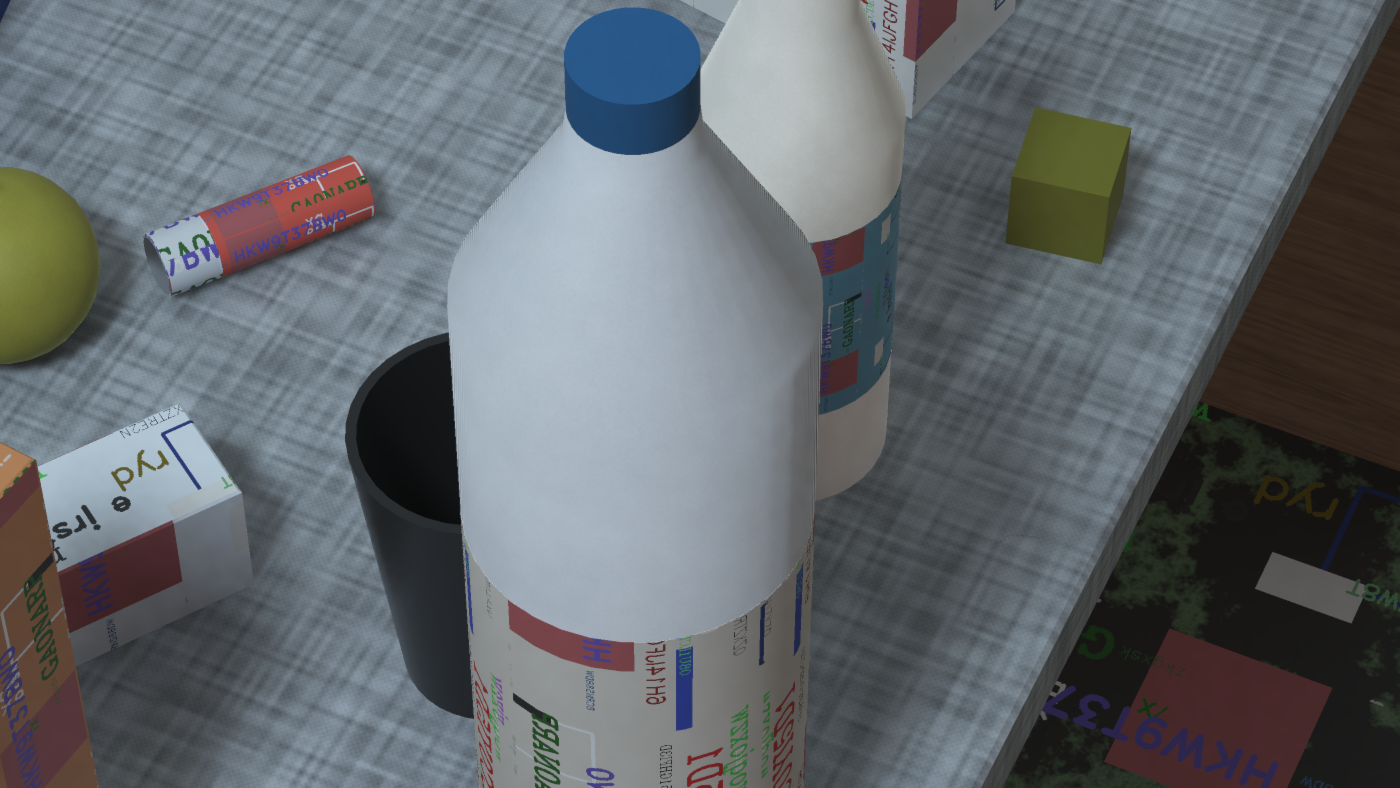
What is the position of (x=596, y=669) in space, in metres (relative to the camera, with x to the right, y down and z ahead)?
(-0.025, 0.067, 0.993)

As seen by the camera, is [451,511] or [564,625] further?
[451,511]

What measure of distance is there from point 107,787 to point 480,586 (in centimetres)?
18.9

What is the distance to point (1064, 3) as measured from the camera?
4.414ft

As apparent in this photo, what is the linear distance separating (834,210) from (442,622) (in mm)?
156

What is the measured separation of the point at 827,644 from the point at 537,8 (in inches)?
10.85

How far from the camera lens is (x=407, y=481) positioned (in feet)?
3.749

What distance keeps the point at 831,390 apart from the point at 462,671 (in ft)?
0.444

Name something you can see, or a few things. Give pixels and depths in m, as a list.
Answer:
- battery (259, 225): 1.255 m
- cube (1067, 185): 1.251 m

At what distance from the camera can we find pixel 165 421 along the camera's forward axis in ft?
3.842

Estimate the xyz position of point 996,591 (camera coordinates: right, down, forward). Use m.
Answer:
(0.086, 0.058, 1.188)

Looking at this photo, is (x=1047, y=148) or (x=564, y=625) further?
(x=1047, y=148)

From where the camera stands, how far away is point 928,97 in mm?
1314

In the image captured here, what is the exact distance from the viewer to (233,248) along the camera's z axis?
1253mm

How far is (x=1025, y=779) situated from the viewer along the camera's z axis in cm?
202.5

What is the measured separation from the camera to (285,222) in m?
1.258

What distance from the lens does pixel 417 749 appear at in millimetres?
1151

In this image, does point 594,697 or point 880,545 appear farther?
point 880,545
